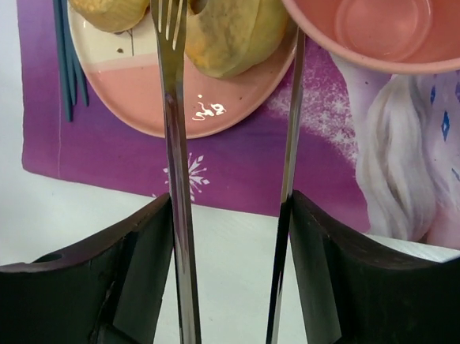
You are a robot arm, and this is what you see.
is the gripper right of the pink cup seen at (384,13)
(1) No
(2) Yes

1

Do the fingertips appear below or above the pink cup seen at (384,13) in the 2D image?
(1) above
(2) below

2

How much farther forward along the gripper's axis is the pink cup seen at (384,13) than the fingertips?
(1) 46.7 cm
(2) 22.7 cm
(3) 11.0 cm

3

